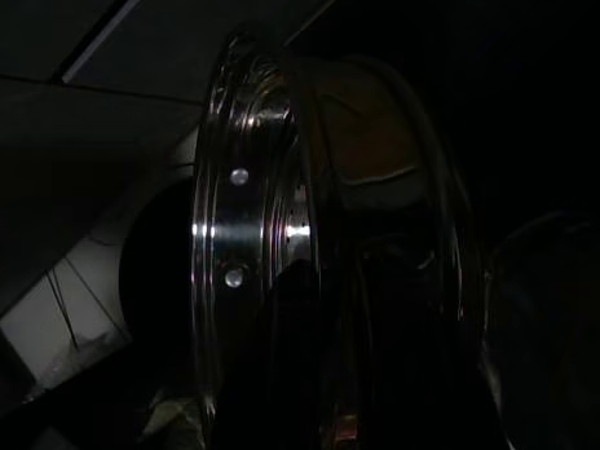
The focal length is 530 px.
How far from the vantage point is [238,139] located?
0.214 m

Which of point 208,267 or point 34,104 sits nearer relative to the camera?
point 208,267

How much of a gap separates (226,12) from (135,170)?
0.856 feet

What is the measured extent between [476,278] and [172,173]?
589 mm

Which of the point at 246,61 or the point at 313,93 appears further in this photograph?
the point at 246,61

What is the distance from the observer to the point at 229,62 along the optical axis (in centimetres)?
19.4

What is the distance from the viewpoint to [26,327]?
0.782 metres

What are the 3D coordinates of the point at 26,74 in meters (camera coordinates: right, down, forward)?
(-0.169, -0.093, 0.316)

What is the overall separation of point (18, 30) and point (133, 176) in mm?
349

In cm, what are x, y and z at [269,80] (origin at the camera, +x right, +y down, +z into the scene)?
(-1.1, -5.4, 19.2)

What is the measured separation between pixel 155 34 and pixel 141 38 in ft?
0.039

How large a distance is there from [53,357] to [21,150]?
492 mm

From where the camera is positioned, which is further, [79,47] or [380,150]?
[79,47]

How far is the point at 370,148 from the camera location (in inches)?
4.35

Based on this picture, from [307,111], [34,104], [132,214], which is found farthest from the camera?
[132,214]

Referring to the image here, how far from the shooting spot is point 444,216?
0.111 meters

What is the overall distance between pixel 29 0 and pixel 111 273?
51.8cm

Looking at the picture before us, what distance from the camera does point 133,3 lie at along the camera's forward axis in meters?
0.324

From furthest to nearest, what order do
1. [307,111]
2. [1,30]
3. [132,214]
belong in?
[132,214] > [1,30] > [307,111]

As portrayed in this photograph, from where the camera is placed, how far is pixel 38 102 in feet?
1.148

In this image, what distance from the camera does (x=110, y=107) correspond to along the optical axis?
42.1 centimetres

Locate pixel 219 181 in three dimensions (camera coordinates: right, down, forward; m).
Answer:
(-0.035, -0.019, 0.221)

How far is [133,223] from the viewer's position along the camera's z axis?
694 mm
